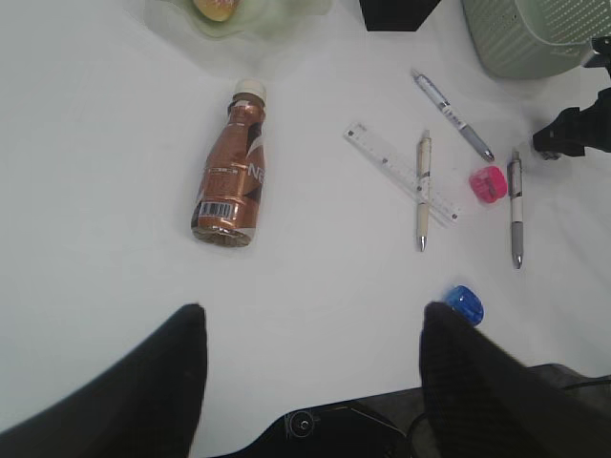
Suppose two copies of the blue sharpener slid sideways at the same speed in opposite directions. Which way, right or left, is the one that exits the photo last going? left
If someone blew on the blue sharpener from the side facing away from the middle of the photo, which way would it drift in the image, right or left? left
